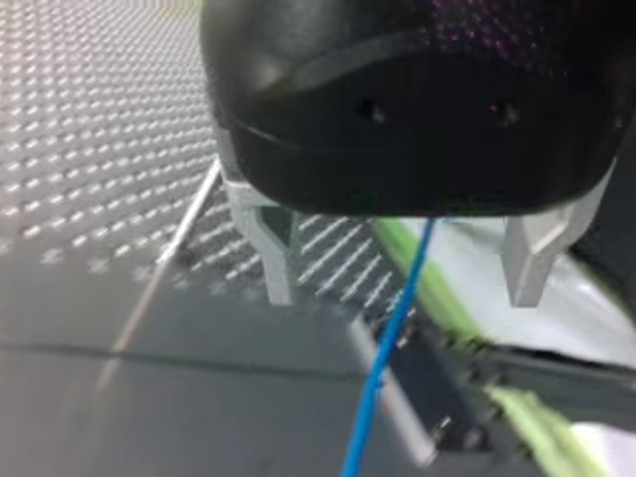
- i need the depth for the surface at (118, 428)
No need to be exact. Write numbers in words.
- Two hundred seventeen millimetres.
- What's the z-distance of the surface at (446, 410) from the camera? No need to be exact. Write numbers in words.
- Three hundred twenty-seven millimetres.
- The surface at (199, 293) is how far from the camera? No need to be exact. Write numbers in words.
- Three hundred six millimetres.
